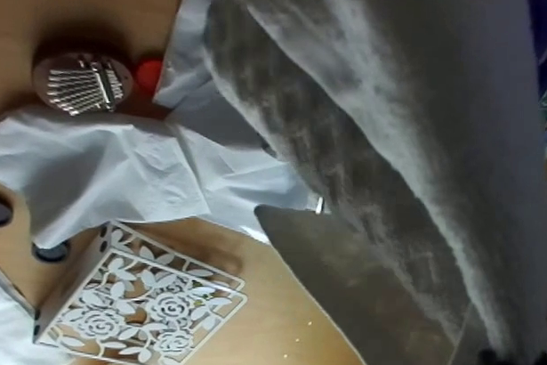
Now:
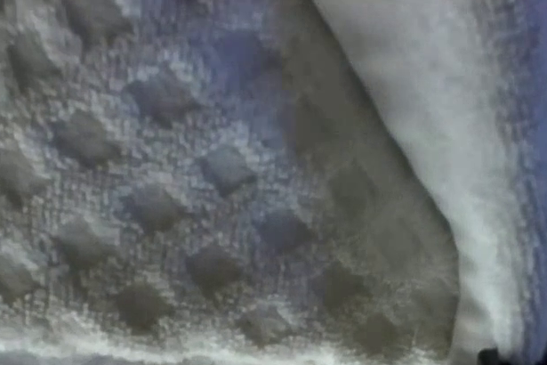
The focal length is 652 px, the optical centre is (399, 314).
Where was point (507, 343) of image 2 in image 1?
moved
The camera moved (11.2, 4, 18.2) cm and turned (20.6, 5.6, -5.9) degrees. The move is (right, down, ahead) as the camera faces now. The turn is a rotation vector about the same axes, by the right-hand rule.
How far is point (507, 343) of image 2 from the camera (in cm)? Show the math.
Same point in image 1: it moved, so can't triangulate
Depth ≈ 15.9 cm
